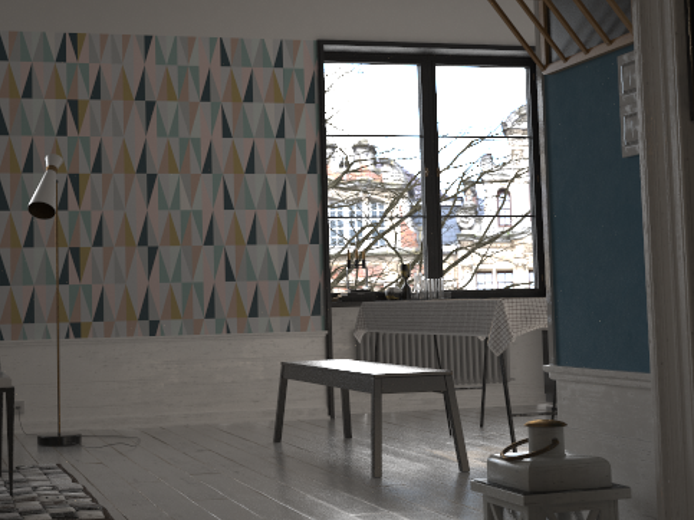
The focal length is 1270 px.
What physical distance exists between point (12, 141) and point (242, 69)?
1647mm

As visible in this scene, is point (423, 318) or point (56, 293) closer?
point (423, 318)

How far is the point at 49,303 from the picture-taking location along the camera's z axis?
8.18 metres

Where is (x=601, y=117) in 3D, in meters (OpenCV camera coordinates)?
(0.66, -0.37, 3.35)

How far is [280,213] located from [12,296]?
6.24ft

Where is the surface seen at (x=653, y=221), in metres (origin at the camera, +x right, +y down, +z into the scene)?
(0.72, -0.09, 3.05)

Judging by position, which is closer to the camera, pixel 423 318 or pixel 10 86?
pixel 423 318

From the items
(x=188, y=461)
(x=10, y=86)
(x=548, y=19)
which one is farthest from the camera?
(x=10, y=86)

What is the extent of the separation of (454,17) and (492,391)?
2.74 metres

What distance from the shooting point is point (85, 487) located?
547 cm

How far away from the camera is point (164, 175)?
847 centimetres

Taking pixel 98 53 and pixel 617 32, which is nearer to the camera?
pixel 617 32

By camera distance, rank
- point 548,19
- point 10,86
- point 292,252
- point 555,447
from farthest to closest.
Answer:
point 292,252, point 10,86, point 548,19, point 555,447

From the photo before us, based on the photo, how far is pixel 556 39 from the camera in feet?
11.6

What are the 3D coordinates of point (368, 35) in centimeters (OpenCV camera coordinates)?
(15, -160, 899)

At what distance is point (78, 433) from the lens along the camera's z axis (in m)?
7.45

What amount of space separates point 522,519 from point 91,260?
18.4ft

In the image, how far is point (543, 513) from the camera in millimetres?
3083

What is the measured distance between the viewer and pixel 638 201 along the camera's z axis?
3.19m

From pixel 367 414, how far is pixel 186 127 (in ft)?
7.80

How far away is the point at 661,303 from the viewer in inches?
120

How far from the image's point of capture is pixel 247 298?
8.63 m

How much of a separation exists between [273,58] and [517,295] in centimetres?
253
